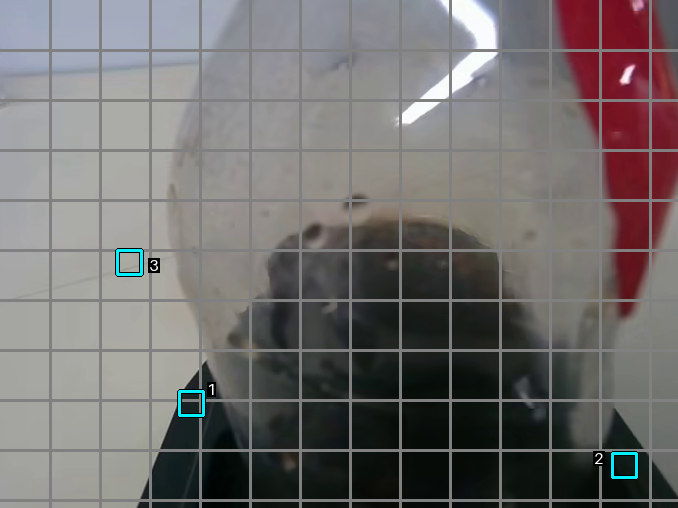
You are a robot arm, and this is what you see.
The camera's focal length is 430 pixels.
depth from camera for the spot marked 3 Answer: 0.213 meters.
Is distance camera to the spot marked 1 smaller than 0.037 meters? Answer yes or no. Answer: No.
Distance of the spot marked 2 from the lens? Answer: 0.063 meters.
